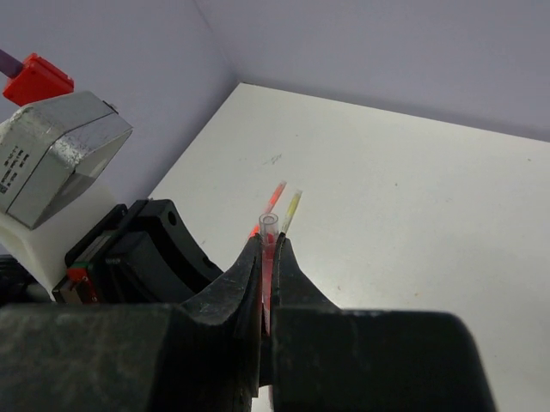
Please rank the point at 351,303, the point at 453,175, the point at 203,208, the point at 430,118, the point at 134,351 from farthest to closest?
the point at 203,208
the point at 430,118
the point at 453,175
the point at 351,303
the point at 134,351

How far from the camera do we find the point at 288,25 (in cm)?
62.7

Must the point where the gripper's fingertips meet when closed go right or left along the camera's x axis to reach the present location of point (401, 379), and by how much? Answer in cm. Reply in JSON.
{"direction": "right", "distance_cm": 1.6}

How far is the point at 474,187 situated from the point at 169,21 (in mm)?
673

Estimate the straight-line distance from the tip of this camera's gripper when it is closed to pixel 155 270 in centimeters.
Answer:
5.2

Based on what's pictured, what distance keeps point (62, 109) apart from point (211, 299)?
0.287ft

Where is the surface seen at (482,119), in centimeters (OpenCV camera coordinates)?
(33.1, -13.9, 55.2)

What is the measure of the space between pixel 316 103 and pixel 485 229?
41.7 centimetres

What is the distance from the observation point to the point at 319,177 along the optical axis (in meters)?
0.623

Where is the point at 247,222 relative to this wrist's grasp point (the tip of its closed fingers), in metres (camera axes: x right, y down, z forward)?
(-0.059, 0.016, 0.482)

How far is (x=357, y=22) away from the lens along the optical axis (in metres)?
0.535

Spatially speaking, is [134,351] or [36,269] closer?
[134,351]

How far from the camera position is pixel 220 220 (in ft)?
2.163

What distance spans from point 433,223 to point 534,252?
0.126 metres

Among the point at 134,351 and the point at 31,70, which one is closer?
the point at 134,351

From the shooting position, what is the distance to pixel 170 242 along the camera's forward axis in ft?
0.560

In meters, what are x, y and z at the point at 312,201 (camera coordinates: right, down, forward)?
(0.054, -0.005, 0.602)

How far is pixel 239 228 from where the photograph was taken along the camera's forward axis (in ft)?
2.068

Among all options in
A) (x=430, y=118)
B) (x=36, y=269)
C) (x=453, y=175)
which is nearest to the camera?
(x=36, y=269)

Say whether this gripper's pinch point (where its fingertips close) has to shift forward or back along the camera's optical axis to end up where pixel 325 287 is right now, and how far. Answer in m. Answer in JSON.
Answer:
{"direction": "forward", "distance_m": 0.364}

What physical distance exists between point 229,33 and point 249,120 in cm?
19.8

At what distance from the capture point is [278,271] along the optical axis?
10.2cm

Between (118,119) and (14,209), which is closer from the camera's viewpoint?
(14,209)

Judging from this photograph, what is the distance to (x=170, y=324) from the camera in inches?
1.35

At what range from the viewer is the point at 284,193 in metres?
0.634

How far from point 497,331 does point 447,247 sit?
0.395 ft

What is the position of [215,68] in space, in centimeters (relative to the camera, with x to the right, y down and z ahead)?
(-16.5, -33.8, 83.7)
